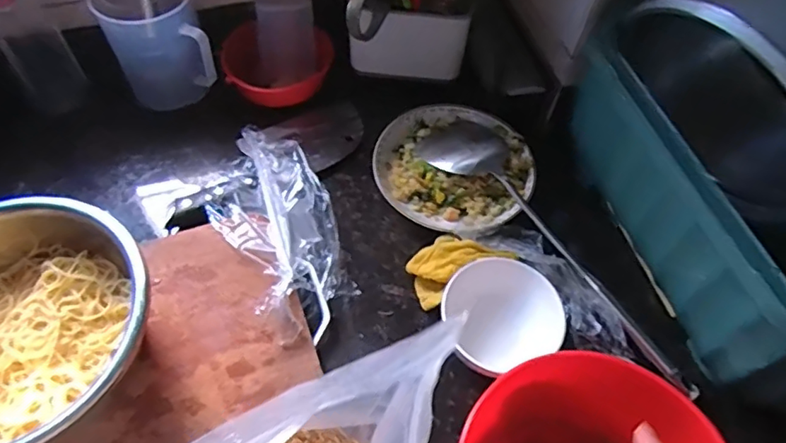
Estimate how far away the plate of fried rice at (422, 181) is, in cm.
63.9
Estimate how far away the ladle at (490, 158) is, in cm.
57.7
